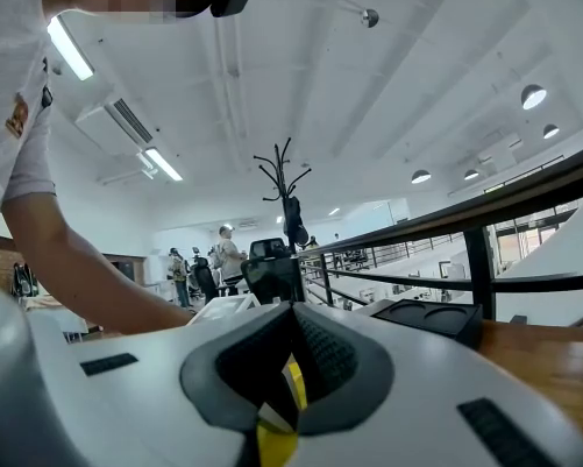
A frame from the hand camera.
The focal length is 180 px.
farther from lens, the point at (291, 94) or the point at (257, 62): the point at (291, 94)
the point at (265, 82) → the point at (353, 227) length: 396cm
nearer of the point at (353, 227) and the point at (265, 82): the point at (265, 82)
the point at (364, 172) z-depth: 419cm
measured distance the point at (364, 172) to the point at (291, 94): 276cm
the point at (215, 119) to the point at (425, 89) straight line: 361cm
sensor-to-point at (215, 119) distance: 246cm
